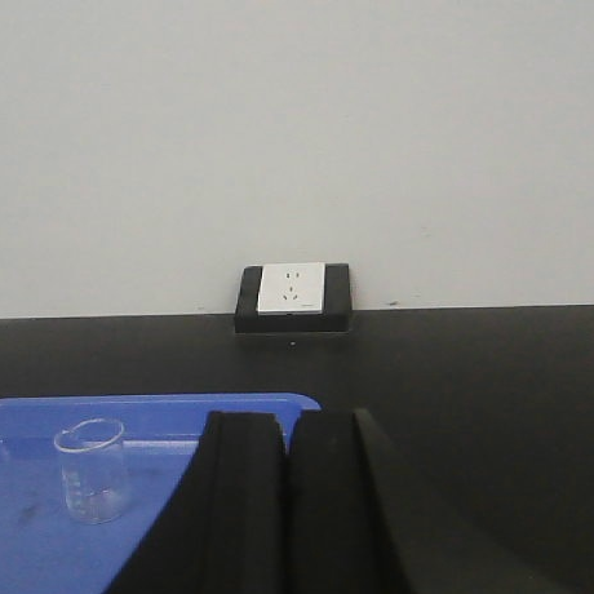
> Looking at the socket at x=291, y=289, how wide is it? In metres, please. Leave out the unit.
0.084
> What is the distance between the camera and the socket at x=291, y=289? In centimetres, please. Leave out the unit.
83.6
